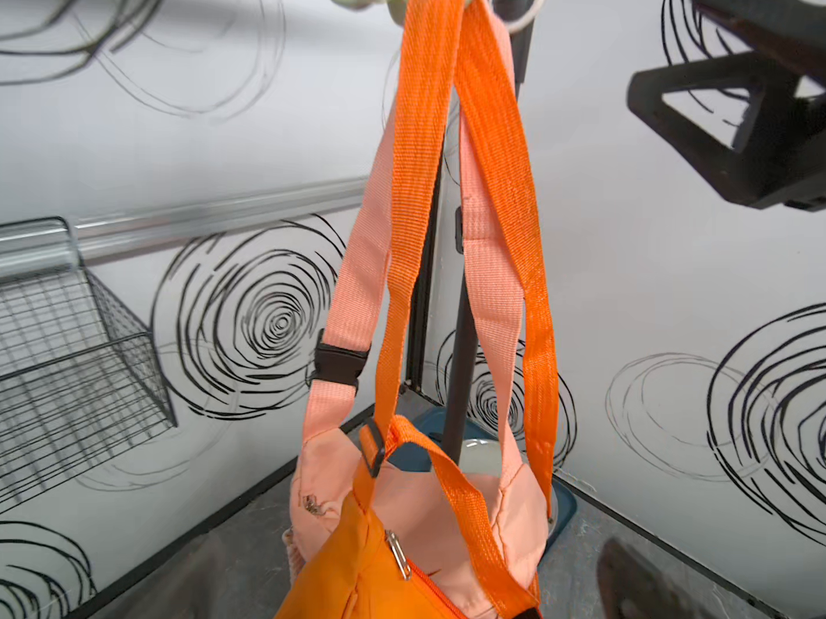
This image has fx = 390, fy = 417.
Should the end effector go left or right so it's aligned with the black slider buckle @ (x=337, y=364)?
Should be left.
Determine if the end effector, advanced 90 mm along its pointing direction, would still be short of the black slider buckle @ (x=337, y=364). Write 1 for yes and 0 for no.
1
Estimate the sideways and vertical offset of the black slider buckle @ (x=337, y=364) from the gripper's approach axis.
You'd move 57 mm left and 76 mm down.
